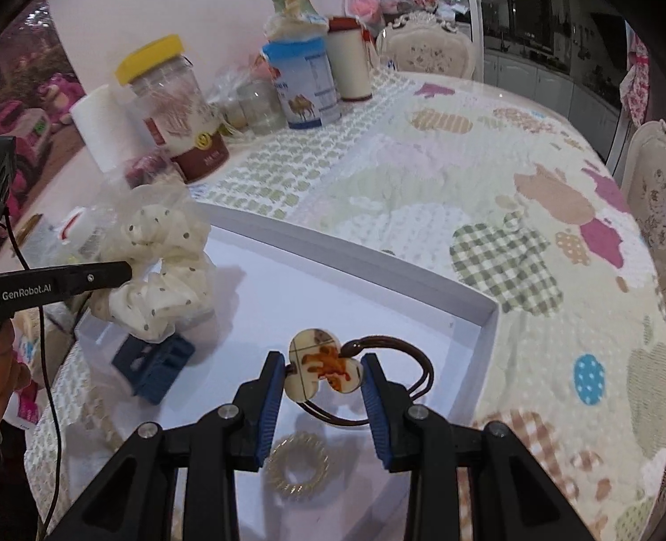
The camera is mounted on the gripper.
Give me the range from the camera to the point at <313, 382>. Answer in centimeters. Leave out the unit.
11.7
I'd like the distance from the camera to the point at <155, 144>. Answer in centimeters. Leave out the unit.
34.7
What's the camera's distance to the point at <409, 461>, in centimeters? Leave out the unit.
5.9
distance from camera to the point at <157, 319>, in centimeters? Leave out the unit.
14.9
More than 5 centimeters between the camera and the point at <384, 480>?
yes
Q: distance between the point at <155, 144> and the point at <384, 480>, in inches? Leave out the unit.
20.5
